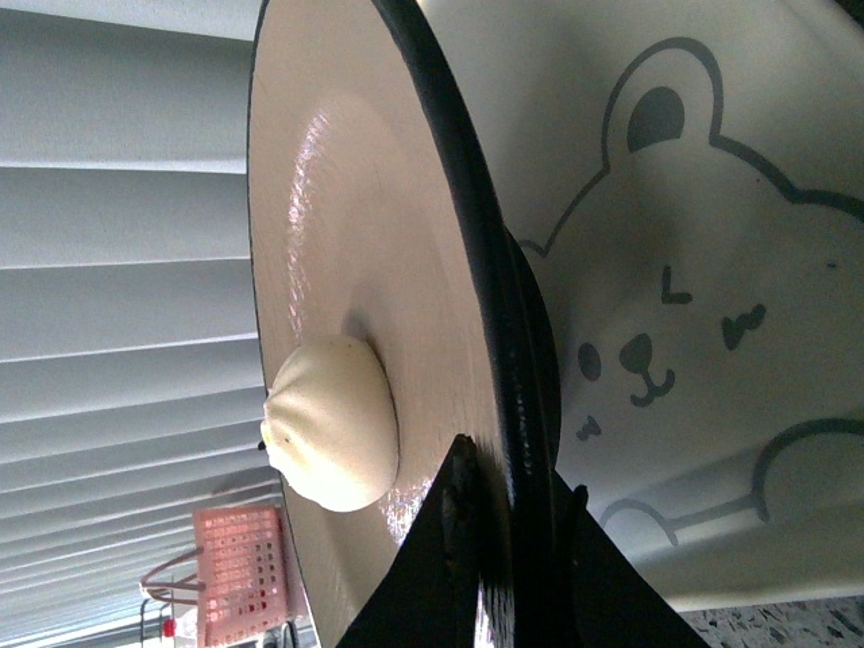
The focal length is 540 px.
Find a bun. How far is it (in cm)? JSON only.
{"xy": [332, 424], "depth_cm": 15.6}
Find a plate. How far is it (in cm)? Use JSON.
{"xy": [338, 243], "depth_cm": 18.6}
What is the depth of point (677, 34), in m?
0.108
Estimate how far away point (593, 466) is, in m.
0.149
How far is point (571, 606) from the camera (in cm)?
6.2
